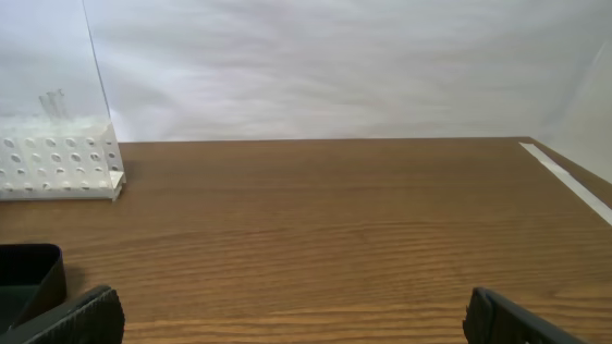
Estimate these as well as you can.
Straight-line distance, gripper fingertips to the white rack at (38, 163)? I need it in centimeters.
44.9 cm

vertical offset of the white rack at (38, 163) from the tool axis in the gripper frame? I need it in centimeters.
8.9 cm down

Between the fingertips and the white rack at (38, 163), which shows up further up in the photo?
the white rack at (38, 163)

